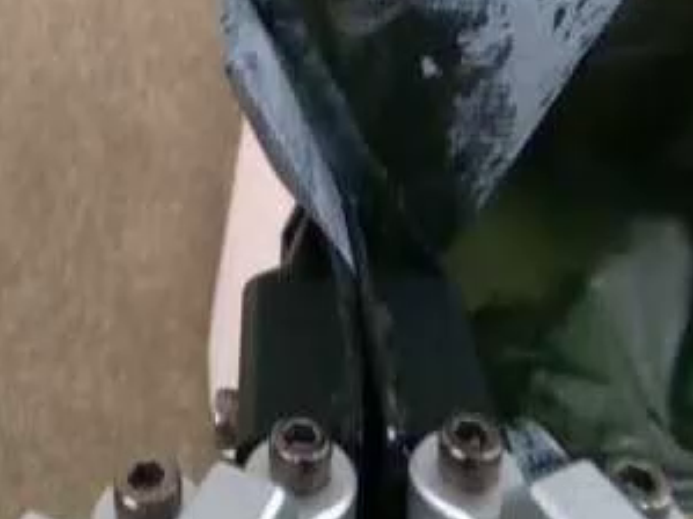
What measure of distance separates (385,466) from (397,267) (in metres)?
0.029

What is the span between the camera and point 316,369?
0.104m

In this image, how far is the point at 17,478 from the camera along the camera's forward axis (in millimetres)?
373

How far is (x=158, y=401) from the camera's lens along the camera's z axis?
0.417m

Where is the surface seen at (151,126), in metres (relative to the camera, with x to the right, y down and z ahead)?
(-0.130, -0.067, 0.495)

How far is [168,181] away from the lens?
1.577 feet

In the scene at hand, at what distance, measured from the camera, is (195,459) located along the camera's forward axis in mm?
409

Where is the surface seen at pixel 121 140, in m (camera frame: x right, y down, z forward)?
(-0.147, -0.059, 0.483)

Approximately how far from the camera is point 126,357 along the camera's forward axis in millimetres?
422

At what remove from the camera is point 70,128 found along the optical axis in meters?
0.473

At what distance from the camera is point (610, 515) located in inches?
3.06

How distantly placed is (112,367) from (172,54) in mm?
192

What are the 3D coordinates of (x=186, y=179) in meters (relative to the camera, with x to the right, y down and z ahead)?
(-0.104, -0.039, 0.487)

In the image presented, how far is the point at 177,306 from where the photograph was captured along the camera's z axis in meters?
0.446
